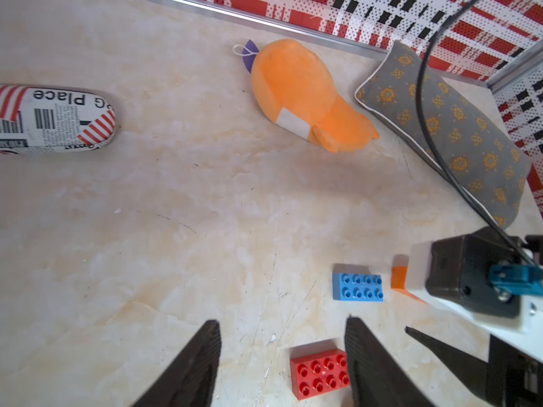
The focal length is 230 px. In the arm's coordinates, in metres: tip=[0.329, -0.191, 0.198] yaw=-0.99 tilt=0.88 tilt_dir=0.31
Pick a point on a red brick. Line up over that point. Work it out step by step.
Red brick: at (319, 373)
Spot straight below the gripper: (231, 308)
Gap right in the picture ≈ 0.096 m
Gap up in the picture ≈ -0.061 m
Picture right, in the arm's axes = (cos(yaw), sin(yaw)) = (cos(-0.99), sin(-0.99)) = (0.549, -0.836)
Picture up, in the arm's axes = (-sin(yaw), cos(yaw)) = (0.836, 0.549)
Move = gap right × picture right + gap up × picture up = 0.096 × (0.549, -0.836) + (-0.061) × (0.836, 0.549) = (0.002, -0.114) m
Goal = tip + move = (0.329, -0.191) + (0.002, -0.114) = (0.331, -0.305) m
Length of the move = √(0.002² + (-0.114)²) = 0.114 m
Already lined up (within 0.02 m)? 0.114 ≥ 0.02, so no
